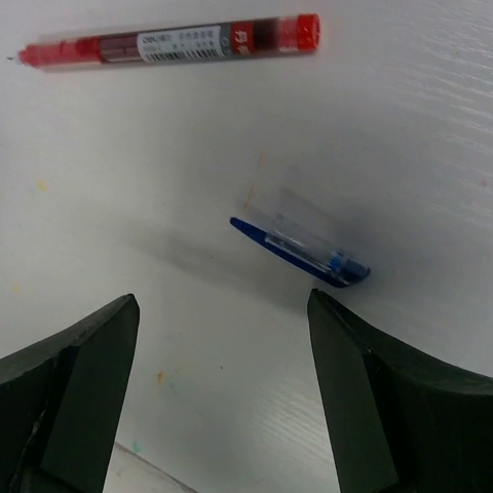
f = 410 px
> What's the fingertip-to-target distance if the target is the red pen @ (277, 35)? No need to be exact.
Roughly 9 centimetres
